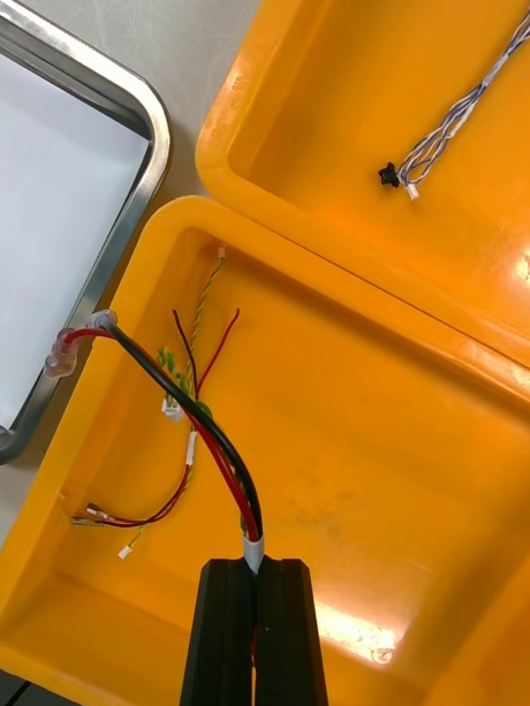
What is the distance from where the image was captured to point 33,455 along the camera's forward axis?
32.0 centimetres

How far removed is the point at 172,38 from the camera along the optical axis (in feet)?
0.865

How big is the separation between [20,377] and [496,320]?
294mm

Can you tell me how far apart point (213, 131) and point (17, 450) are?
0.225m

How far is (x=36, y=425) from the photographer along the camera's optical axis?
0.930 feet

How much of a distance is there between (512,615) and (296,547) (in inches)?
6.11

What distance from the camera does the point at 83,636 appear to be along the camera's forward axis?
30.2cm

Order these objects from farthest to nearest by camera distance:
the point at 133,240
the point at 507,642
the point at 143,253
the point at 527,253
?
the point at 507,642, the point at 527,253, the point at 133,240, the point at 143,253

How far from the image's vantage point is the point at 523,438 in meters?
0.307

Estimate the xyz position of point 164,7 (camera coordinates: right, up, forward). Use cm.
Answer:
(-5.9, 20.1, 26.0)

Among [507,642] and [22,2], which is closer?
[22,2]

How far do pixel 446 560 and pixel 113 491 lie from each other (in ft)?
0.797

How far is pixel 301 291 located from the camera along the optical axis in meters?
0.289

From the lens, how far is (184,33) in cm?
26.3

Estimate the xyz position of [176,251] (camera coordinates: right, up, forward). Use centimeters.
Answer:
(-4.4, 5.1, 22.8)

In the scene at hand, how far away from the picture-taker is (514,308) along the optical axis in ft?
0.950

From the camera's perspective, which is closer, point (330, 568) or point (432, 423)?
point (432, 423)

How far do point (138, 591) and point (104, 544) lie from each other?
0.045 m

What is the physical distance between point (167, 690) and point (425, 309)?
29.4 centimetres

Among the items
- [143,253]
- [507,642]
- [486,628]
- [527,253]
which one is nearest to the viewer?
[143,253]

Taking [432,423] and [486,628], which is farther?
[486,628]

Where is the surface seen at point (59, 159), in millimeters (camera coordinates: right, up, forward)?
(-127, 119, 276)

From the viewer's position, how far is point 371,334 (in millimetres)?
294
